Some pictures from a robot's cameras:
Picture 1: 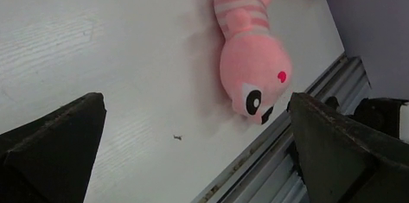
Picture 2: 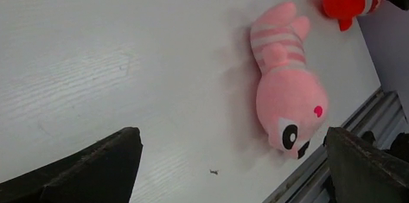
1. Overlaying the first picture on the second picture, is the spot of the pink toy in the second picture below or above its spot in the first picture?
Below
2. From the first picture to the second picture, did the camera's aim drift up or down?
Up
